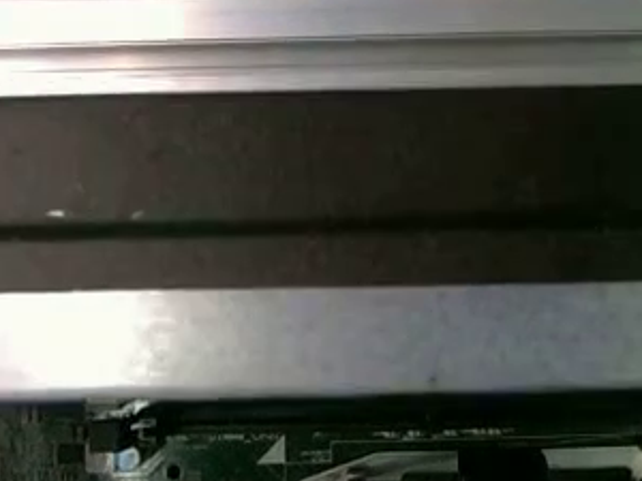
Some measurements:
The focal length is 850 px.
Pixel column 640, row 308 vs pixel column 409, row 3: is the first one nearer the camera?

yes

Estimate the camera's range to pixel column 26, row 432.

21.4 centimetres

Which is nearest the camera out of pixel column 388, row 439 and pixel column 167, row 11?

pixel column 388, row 439

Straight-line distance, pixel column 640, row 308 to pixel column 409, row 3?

19.2 centimetres

